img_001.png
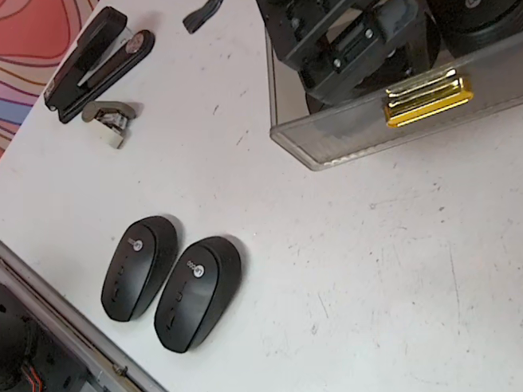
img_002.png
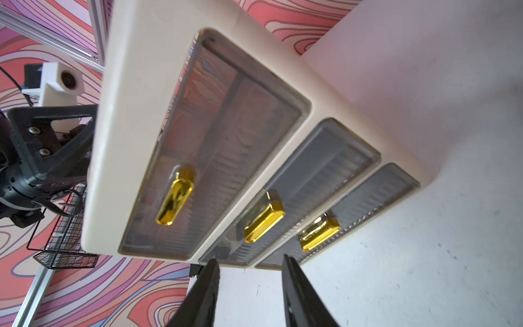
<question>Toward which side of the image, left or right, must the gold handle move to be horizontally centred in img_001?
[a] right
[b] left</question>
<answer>[b]</answer>
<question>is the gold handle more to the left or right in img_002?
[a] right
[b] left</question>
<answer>[b]</answer>
